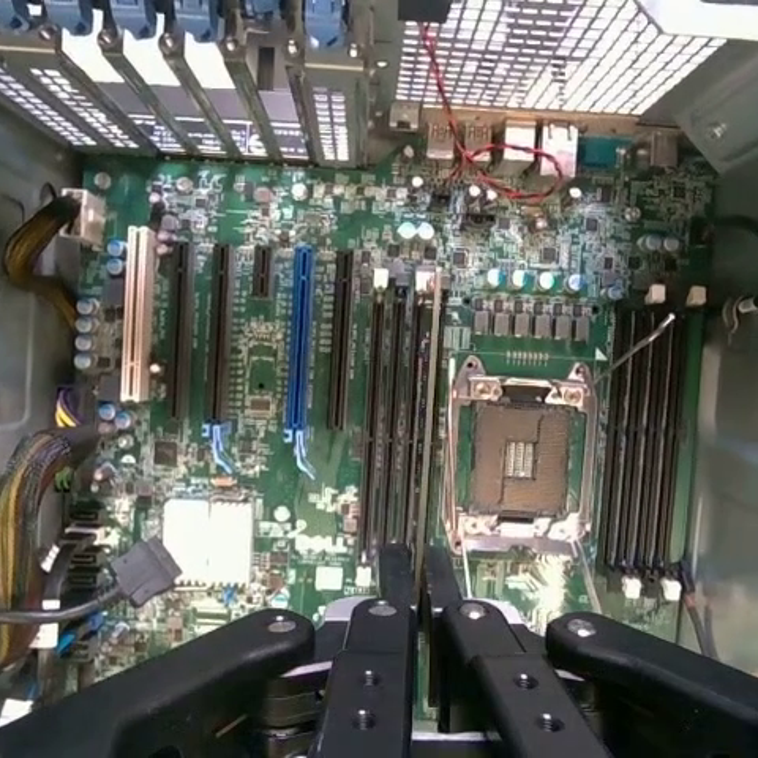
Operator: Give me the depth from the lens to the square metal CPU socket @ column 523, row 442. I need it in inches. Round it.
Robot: Roughly 13 in.
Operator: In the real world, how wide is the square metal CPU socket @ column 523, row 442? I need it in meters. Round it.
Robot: Roughly 0.05 m.
